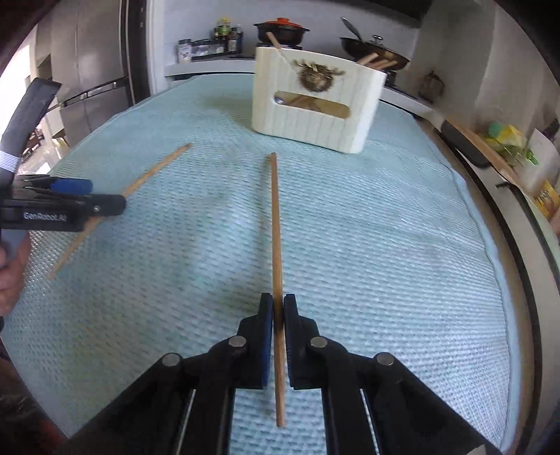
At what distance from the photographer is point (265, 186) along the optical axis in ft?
0.65

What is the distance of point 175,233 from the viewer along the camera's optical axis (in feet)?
0.51

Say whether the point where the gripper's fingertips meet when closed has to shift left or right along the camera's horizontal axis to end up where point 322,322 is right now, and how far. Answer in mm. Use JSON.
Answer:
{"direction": "right", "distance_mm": 28}

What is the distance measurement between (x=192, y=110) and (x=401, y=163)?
37.5 cm

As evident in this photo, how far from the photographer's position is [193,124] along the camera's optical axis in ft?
0.93

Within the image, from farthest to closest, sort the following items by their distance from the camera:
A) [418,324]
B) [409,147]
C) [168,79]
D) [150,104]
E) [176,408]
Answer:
[168,79], [150,104], [409,147], [418,324], [176,408]

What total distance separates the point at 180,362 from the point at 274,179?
171 mm

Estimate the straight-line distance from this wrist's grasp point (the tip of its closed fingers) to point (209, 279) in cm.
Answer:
4.7

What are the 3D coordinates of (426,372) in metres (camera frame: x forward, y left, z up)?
(0.104, -0.107, -0.092)

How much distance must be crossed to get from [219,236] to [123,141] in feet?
0.91

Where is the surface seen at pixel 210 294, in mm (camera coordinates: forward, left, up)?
(130, 42, -33)

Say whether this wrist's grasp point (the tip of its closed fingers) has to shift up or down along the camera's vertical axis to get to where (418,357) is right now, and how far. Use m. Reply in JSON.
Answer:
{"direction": "down", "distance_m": 0.045}

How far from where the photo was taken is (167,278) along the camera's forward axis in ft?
0.43

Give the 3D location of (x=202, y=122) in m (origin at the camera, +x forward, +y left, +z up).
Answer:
(0.287, 0.117, 0.189)

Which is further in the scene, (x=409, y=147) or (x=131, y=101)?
(x=131, y=101)

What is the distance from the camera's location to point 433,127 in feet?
1.62

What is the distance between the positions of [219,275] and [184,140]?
21.1cm

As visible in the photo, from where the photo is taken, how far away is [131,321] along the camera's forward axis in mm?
108

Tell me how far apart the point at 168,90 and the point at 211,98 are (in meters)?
0.23

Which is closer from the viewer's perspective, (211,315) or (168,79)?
(211,315)

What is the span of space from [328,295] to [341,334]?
0.094ft

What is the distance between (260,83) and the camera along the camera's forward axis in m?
0.21

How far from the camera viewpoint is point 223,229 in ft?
0.53

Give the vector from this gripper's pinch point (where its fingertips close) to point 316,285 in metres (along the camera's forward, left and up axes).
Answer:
(0.013, -0.026, 0.008)

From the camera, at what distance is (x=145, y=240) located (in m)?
0.15

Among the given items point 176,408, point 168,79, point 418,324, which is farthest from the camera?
point 168,79

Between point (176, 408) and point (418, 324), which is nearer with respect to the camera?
point (176, 408)
